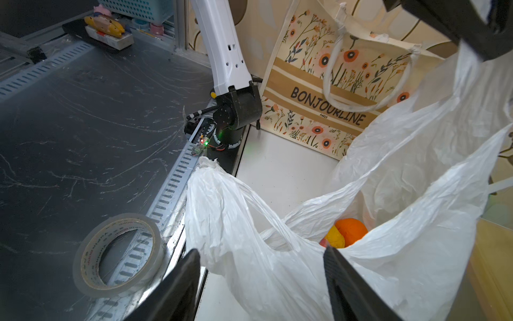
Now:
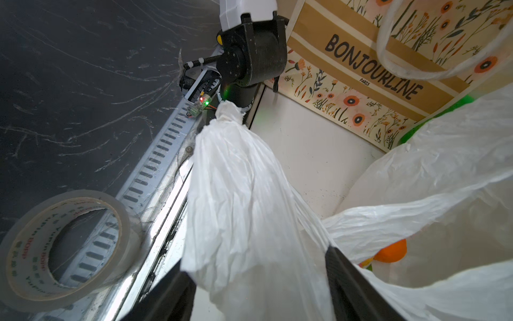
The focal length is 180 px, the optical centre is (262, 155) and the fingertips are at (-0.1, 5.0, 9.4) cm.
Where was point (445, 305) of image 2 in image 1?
[360, 253]
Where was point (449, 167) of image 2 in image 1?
[365, 166]
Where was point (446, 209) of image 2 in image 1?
[357, 191]
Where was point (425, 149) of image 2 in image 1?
[353, 157]
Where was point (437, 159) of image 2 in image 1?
[359, 162]
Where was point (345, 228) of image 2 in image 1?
[305, 214]
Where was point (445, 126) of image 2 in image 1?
[359, 142]
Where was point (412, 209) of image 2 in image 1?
[339, 194]
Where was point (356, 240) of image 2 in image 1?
[313, 221]
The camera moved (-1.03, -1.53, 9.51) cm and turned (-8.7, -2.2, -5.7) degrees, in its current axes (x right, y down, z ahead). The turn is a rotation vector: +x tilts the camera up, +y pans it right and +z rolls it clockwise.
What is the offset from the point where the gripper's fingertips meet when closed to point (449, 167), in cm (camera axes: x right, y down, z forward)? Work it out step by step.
In image 1: (365, 166)
Lens distortion: small
Corrected for the turn = (365, 166) rotated by (8.7, 2.2, 5.7) degrees = (374, 149)
Parallax in x = 374 - 449 = -75 px
Pixels from centre = 374 - 262 = 112 px
Depth = (focal length × move right - pixels from centre × move ahead) / parallax = (180 × (-1.03) - 112 × 9.51) / (-75) = (-185.4 - 1065.12) / (-75) = -1250.52 / (-75) = 16.7 cm
Right of the camera = (x - centre x) × depth / focal length = (449 - 262) × 16.7 / 180 = 17.3 cm
Down from the camera = (y - centre y) × depth / focal length = (167 - 155) × 16.7 / 180 = 1.1 cm
From the fingertips = (right, down, depth) - fingertips = (17.3, 1.1, 16.7) - (-0.1, 5.0, 9.4) = (17.4, -3.9, 7.3) cm
Would closing now pinch that exact spot? no
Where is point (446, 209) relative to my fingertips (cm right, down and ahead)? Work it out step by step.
In image 1: (357, 191)
Lens distortion: small
Corrected for the turn = (357, 191) rotated by (8.7, 2.2, 5.7) degrees = (361, 173)
Parallax in x = 361 - 446 = -85 px
Pixels from centre = 361 - 262 = 99 px
Depth = (focal length × move right - pixels from centre × move ahead) / parallax = (180 × (-1.03) - 99 × 9.51) / (-85) = (-185.4 - 941.49) / (-85) = -1126.89 / (-85) = 13.3 cm
Right of the camera ≈ 13.6 cm
Down from the camera ≈ 3.8 cm
From the fingertips = (right, down, depth) - fingertips = (13.6, 3.8, 13.3) - (-0.1, 5.0, 9.4) = (13.7, -1.2, 3.9) cm
Would closing now pinch that exact spot? no
